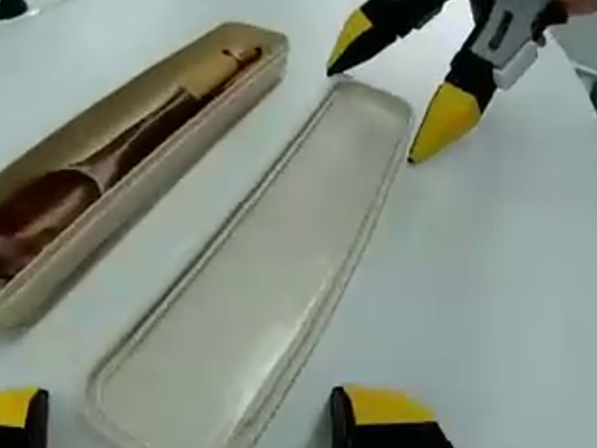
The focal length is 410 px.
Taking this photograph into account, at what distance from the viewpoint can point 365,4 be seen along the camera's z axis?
0.777ft

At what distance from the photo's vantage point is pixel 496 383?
0.146 m

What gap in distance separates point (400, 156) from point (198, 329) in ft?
0.492

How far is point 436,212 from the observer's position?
7.97 inches

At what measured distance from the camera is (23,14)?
11.69 inches

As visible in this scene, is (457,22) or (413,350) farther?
(457,22)

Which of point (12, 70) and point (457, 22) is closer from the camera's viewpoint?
point (12, 70)

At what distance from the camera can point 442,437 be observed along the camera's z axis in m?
0.085

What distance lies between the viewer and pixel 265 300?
15.2 cm

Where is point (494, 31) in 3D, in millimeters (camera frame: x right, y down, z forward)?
(114, -100, 188)

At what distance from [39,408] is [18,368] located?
40mm

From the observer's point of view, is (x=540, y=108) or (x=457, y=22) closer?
(x=540, y=108)

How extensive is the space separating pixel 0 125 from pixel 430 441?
0.256m

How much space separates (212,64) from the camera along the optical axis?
22.1 centimetres

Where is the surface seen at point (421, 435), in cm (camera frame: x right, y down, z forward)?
(3.3, 5.1, 8.7)

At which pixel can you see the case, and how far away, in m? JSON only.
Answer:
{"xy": [110, 168], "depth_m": 0.159}

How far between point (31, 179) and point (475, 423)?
0.674ft

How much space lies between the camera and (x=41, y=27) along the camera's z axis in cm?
28.0
